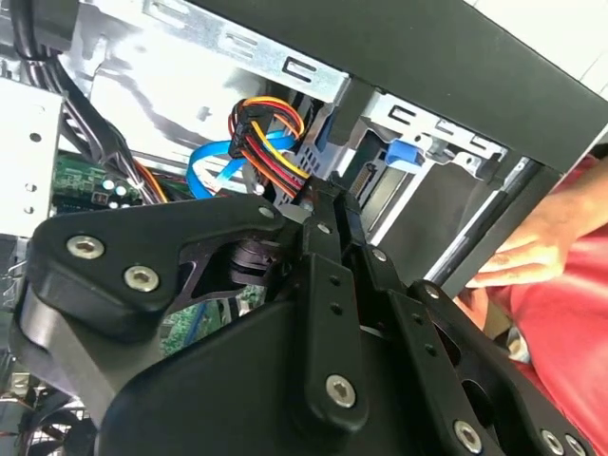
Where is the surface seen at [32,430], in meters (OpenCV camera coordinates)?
(-0.236, 0.179, 0.327)

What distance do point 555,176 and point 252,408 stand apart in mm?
194

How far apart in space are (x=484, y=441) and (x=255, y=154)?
124 millimetres

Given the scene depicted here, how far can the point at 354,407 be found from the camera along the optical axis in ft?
0.201

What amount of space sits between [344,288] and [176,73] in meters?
0.246

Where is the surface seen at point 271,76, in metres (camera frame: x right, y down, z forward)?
(-0.010, -0.051, 0.127)

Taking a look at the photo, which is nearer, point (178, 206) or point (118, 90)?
point (178, 206)

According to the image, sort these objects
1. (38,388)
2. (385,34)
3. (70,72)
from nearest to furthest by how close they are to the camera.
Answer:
(385,34) < (70,72) < (38,388)

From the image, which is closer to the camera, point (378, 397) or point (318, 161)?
point (378, 397)

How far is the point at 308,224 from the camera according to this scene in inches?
4.74

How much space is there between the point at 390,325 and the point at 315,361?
0.111ft

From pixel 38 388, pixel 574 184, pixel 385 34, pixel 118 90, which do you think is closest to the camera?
pixel 385 34

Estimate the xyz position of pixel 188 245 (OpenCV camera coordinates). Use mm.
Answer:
(-26, 4, 85)

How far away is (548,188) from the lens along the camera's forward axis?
0.192 meters

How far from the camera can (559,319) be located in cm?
62.8

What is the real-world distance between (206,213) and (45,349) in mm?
44

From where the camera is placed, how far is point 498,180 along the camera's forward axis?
0.185 meters

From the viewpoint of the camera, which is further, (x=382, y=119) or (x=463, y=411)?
(x=382, y=119)

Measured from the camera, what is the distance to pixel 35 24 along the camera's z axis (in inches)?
3.98

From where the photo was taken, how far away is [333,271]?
0.309 ft

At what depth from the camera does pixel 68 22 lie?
0.337ft

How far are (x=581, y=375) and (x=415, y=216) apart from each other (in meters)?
0.530

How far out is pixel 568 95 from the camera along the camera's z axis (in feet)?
0.527
